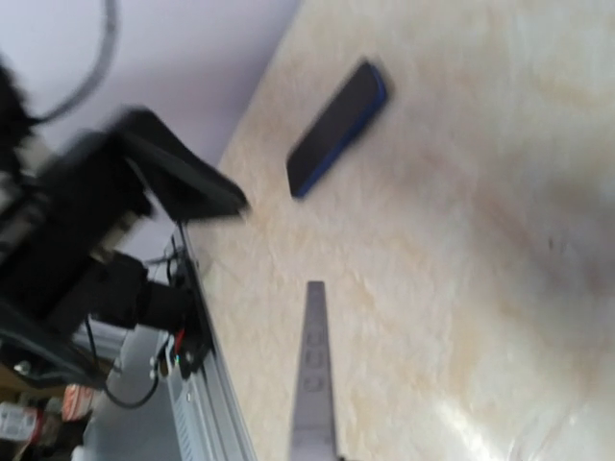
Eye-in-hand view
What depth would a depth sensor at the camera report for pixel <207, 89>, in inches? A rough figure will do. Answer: 28 inches
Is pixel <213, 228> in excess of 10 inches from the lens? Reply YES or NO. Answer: YES
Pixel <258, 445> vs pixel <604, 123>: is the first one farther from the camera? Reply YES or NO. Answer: YES
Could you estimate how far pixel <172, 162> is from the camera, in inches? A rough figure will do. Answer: 9 inches
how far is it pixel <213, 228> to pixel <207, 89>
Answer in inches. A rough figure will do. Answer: 8 inches
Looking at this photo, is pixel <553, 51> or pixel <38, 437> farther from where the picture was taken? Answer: pixel <38, 437>
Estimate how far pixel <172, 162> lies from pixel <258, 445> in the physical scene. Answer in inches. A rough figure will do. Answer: 12 inches
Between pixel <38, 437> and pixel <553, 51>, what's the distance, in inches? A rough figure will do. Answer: 43 inches
